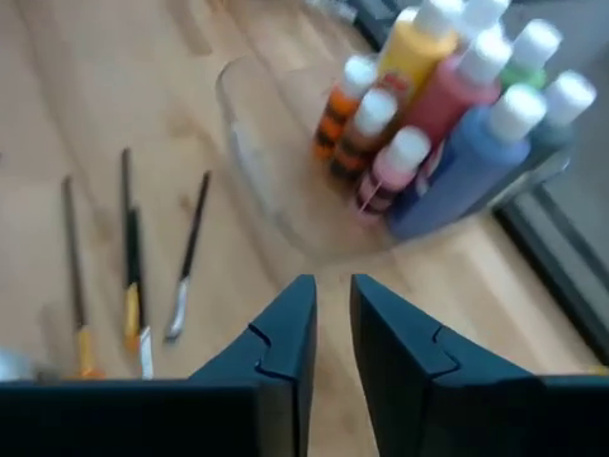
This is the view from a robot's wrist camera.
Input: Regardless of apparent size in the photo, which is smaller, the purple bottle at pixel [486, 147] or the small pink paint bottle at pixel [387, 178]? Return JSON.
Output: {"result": "small pink paint bottle"}
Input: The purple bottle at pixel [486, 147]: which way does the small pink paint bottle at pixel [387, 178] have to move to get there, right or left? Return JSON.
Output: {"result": "right"}
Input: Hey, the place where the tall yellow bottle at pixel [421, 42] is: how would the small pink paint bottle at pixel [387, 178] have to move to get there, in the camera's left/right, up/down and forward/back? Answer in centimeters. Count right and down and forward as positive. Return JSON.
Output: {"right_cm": 2.1, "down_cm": -9.6, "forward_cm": -2.3}
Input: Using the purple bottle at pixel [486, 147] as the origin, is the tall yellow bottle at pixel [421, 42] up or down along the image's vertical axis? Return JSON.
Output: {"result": "up"}
